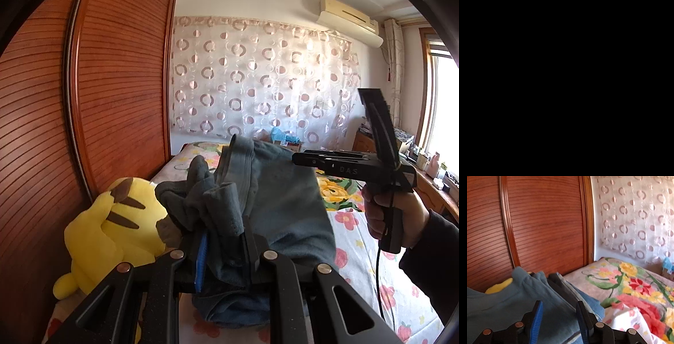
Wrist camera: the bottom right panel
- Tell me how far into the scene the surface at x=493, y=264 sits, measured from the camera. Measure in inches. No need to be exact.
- 20 inches
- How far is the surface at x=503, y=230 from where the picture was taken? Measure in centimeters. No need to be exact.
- 52 centimeters
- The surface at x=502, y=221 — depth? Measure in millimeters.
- 501 millimeters
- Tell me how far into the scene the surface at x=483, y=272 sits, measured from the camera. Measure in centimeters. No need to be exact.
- 47 centimeters
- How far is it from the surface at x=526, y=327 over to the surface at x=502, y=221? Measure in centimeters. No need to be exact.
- 60 centimeters
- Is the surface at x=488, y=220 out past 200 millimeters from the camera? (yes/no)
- yes
